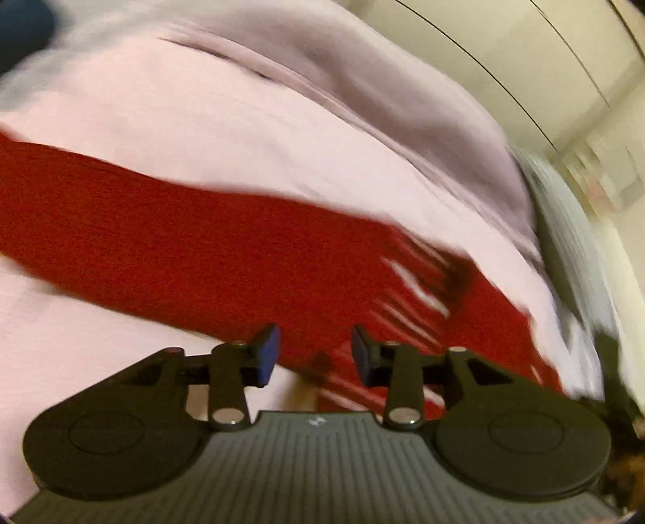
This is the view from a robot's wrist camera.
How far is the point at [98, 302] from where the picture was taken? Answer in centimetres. Estimated at 13.8 centimetres.
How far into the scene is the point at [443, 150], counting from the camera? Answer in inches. The camera is 16.1 inches from the point at [443, 150].
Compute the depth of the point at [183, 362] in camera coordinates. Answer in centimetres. The depth is 8.5 centimetres.
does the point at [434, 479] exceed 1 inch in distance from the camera Yes.
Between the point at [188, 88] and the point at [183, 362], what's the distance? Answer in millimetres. 303 millimetres or so.
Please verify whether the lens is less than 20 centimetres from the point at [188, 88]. No.
